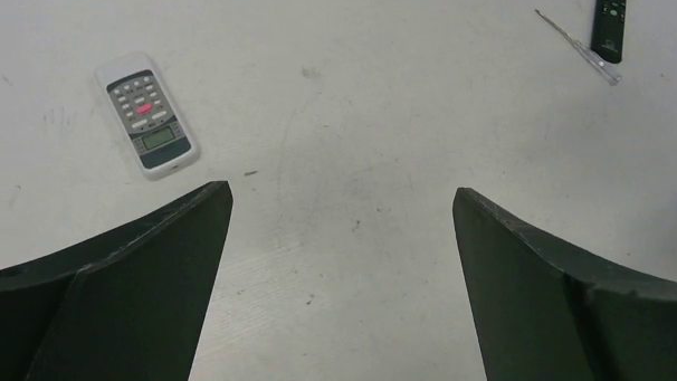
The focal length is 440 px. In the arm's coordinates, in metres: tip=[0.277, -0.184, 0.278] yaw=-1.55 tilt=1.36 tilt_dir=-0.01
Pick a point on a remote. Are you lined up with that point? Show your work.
Remote: at (164, 148)
Where the gripper would land, going straight down: (302, 300)
Gap right in the picture ≈ -0.137 m
Gap up in the picture ≈ 0.127 m
Picture right, in the arm's axes = (cos(yaw), sin(yaw)) = (cos(-1.55), sin(-1.55)) = (0.021, -1.000)
Picture up, in the arm's axes = (-sin(yaw), cos(yaw)) = (1.000, 0.021)
Move = gap right * picture right + gap up * picture up = -0.137 * (0.021, -1.000) + 0.127 * (1.000, 0.021) = (0.124, 0.140) m
Target = tip + move = (0.277, -0.184) + (0.124, 0.140) = (0.401, -0.044) m
Length of the move = sqrt(0.124^2 + 0.140^2) = 0.187 m
Lined up (within 0.02 m)? 0.187 >= 0.02, so no
